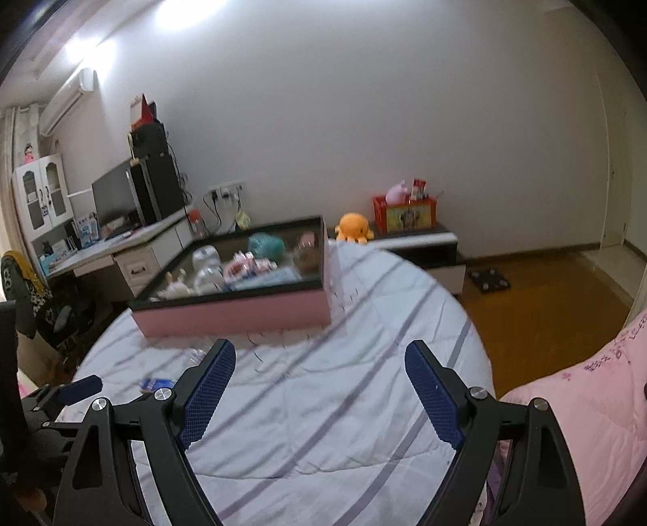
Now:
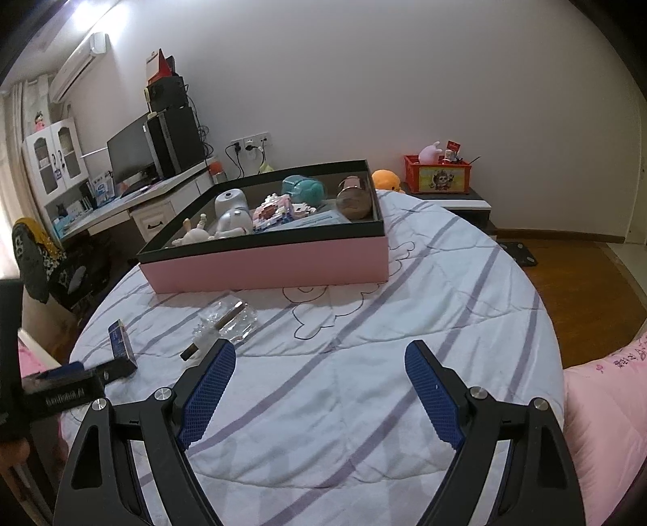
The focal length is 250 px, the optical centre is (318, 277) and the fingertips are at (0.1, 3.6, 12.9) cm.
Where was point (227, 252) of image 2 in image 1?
[203, 304]
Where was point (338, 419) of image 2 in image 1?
[285, 428]
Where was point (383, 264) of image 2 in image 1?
[326, 311]
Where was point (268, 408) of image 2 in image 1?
[235, 421]
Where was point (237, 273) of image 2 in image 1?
[211, 321]
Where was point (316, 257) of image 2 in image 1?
[271, 307]
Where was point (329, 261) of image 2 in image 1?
[282, 310]
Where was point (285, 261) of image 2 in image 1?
[248, 311]
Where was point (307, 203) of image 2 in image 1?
[269, 258]
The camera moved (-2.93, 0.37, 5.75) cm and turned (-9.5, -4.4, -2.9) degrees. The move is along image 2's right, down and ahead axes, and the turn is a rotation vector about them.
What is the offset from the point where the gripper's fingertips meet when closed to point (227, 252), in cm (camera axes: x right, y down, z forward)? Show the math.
Same point in image 1: (203, 304)
Lens distortion: small
With the camera's turn undone = (203, 304) rotated by (9.5, 4.4, 2.9) degrees = (226, 257)
Parallax in y = 257 - 252 = 5 px, too small to triangulate
Depth ≈ 22.1 cm
Right of the camera ≈ -8.4 cm
Down from the camera ≈ -2.3 cm
Offset = (right, down, depth) - fingertips = (-8.4, -2.3, 22.1) - (0.1, 3.6, 12.9) = (-8.5, -5.9, 9.2) cm
Would the fingertips close on that exact spot? no
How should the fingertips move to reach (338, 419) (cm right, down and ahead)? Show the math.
Same point in image 1: (285, 428)
Lens distortion: too large to triangulate
Depth ≈ 13.0 cm
Right of the camera ≈ 1.2 cm
Down from the camera ≈ 8.4 cm
Offset = (right, down, depth) - fingertips = (1.2, 8.4, 13.0) - (0.1, 3.6, 12.9) = (1.1, 4.8, 0.1) cm
Would the fingertips close on that exact spot? no
